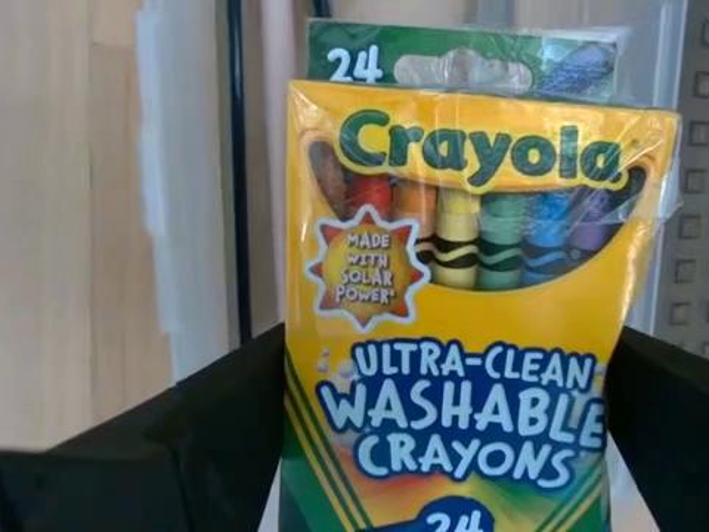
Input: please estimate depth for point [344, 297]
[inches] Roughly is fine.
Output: About 3 inches from the camera.
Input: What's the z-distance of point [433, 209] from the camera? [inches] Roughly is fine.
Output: Around 3 inches.
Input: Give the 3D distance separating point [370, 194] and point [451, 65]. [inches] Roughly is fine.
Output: Best guess: 1 inch.
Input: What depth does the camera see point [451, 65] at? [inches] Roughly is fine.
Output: Somewhere near 3 inches.
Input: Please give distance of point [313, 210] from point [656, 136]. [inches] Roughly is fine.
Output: I get 2 inches.
